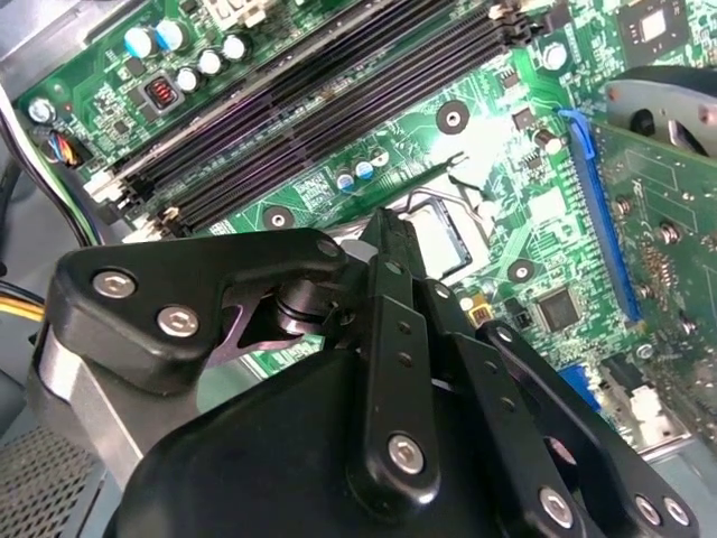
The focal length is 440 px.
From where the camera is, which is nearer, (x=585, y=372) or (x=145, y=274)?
(x=145, y=274)

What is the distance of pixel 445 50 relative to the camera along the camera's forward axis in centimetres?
14.3

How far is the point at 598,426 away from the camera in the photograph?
97 millimetres

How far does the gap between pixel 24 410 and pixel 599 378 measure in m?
0.273

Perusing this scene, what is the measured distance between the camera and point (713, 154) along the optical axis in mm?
105

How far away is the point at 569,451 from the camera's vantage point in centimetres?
9.7

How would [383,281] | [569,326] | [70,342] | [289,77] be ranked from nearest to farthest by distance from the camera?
[70,342], [383,281], [289,77], [569,326]

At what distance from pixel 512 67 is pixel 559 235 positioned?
0.073m

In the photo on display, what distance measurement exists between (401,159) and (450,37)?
4.3cm

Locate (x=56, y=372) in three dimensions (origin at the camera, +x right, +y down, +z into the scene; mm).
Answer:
(-50, 18, 73)

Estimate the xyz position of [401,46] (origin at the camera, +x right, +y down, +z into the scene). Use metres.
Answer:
(0.015, -0.073, 0.147)

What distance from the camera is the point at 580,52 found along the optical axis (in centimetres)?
15.0

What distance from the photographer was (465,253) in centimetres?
18.1

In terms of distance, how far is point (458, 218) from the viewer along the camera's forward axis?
17.4 cm

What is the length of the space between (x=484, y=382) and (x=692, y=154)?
78 millimetres

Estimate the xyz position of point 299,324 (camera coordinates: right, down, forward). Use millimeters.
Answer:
(-15, 15, 112)

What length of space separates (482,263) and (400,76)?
0.082 metres

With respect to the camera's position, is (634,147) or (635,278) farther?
(635,278)

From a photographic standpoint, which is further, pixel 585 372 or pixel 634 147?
pixel 585 372

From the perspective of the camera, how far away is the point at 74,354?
0.069m

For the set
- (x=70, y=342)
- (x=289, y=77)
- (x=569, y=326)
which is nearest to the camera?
(x=70, y=342)

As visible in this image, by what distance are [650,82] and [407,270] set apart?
81mm

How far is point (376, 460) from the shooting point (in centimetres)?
6.0
